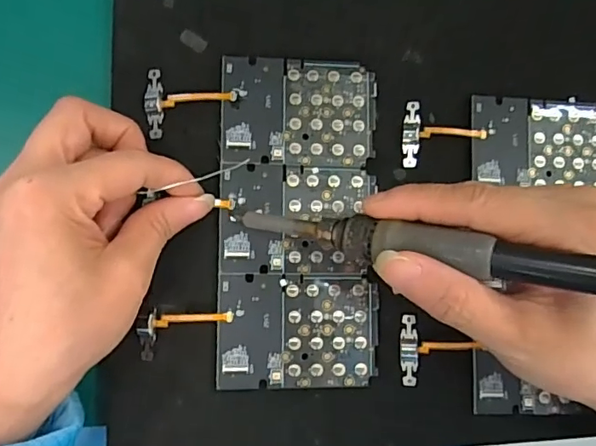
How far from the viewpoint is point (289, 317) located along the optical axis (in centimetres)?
25.8

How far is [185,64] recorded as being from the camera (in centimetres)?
26.7

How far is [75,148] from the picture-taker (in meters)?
0.22

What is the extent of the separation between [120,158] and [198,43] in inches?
3.61

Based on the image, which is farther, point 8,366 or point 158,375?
point 158,375

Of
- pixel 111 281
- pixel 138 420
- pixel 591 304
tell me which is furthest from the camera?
pixel 138 420

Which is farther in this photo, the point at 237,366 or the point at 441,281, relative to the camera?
the point at 237,366

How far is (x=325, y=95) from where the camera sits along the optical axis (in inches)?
10.68

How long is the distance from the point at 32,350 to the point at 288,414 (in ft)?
0.41

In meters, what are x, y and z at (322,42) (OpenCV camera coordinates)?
(0.013, -0.096, 0.275)

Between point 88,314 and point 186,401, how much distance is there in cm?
7.9

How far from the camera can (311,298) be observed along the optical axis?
26.0 centimetres

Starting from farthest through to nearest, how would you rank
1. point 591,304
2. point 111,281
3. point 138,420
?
point 138,420 → point 111,281 → point 591,304

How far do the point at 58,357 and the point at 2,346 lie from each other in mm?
21

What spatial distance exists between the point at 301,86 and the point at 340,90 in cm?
2.1

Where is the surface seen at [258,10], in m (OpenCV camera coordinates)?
(-0.021, -0.112, 0.274)

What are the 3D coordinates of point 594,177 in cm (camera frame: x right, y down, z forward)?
(16.3, -2.5, 28.4)

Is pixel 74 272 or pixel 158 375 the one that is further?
pixel 158 375

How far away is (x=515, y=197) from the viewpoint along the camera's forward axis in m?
0.19

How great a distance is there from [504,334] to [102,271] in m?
0.15

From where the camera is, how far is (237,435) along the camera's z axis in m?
0.26

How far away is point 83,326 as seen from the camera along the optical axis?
0.20m

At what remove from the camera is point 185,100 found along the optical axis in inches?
10.40
